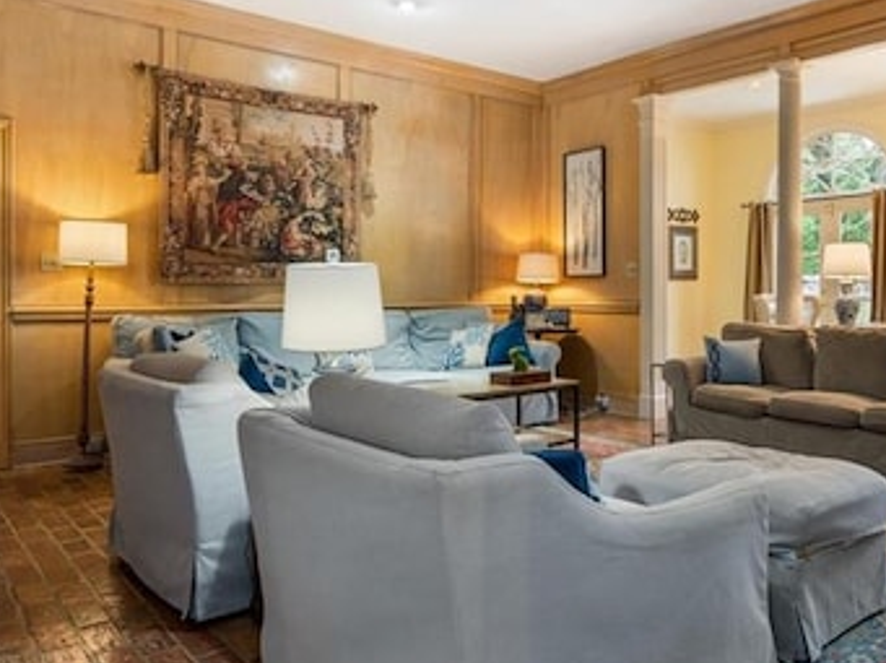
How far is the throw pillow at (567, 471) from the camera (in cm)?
167.3
